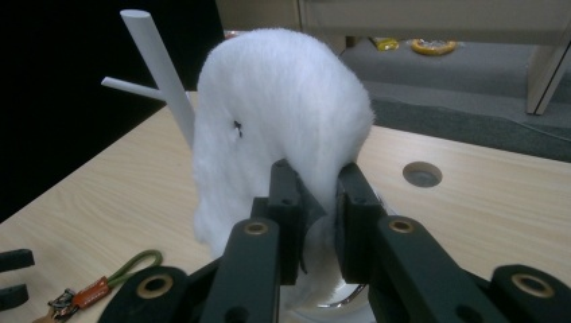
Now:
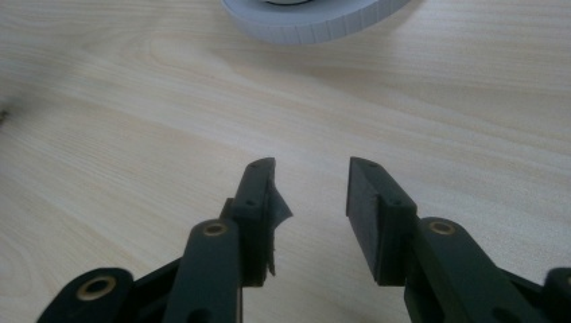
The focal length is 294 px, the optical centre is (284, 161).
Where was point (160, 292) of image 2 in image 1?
on the gripper
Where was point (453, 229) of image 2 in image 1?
on the gripper
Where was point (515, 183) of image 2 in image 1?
out of view
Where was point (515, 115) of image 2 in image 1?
out of view
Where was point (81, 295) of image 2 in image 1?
on the gripper
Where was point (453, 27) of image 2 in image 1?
out of view
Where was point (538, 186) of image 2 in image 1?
out of view
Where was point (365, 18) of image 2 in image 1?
out of view
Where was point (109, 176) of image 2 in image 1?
out of view
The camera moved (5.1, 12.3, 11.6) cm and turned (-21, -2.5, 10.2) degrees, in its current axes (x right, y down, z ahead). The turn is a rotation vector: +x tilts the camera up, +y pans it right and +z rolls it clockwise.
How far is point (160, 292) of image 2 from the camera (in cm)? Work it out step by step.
In image 1: it moves with the camera, so can't triangulate
Depth by eye ≈ 6.4 cm
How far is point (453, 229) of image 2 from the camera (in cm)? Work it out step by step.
In image 1: it moves with the camera, so can't triangulate
Depth by eye ≈ 6.8 cm
